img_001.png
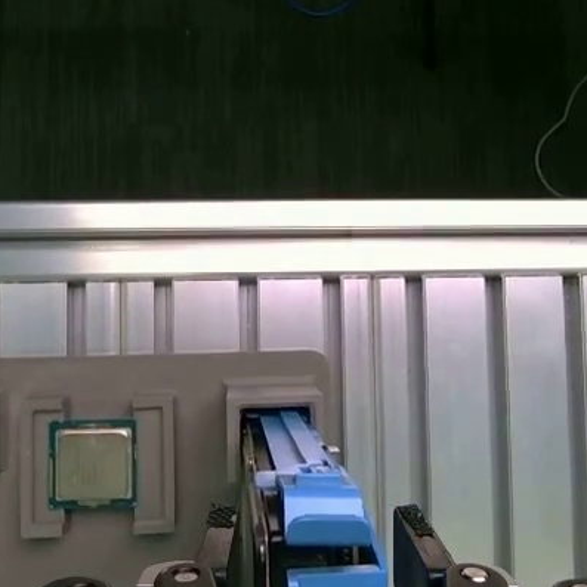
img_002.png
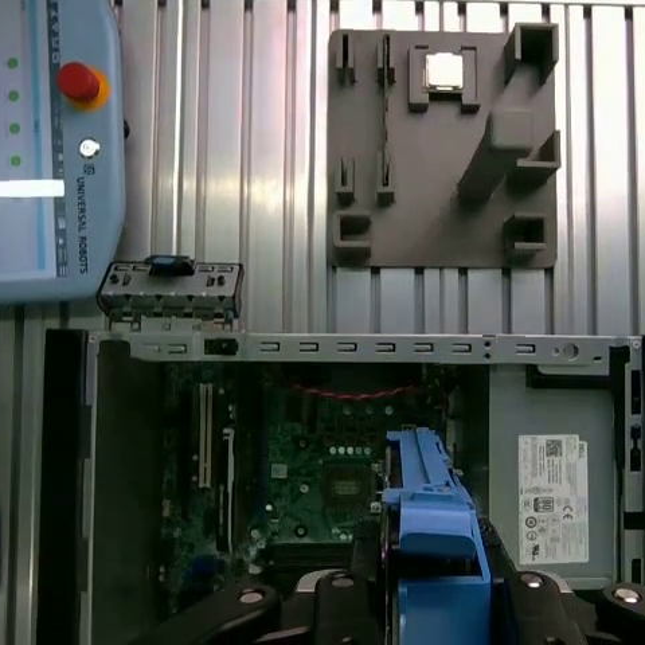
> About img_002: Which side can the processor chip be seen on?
right
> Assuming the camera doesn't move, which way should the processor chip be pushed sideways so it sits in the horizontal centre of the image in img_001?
right
